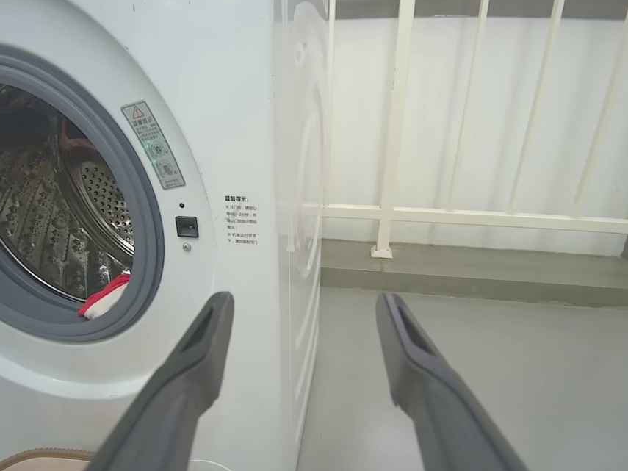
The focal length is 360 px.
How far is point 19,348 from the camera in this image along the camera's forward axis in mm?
457

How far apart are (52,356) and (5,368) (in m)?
0.083

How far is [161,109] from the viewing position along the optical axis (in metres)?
0.329

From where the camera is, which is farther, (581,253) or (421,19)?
(581,253)

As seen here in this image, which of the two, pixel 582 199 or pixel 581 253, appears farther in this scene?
pixel 581 253

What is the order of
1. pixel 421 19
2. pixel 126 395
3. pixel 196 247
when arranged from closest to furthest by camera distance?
pixel 196 247 < pixel 126 395 < pixel 421 19

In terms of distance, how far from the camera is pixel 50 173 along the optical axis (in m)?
0.726

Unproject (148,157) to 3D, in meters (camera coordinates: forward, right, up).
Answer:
(0.347, -0.160, 0.075)

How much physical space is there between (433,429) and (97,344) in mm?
490

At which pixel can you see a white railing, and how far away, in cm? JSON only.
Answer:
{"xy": [516, 220], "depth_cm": 125.9}

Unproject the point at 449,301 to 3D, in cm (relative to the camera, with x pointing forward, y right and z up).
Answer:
(118.3, 44.2, -21.7)

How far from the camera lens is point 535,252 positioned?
139.7cm

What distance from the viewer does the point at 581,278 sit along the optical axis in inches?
47.08

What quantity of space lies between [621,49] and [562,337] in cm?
80.8

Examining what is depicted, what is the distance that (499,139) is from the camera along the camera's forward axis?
1260 mm

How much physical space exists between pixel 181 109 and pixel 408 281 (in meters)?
1.036

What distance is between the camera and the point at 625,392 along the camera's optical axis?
2.611 feet

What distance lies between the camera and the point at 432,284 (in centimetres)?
120.9
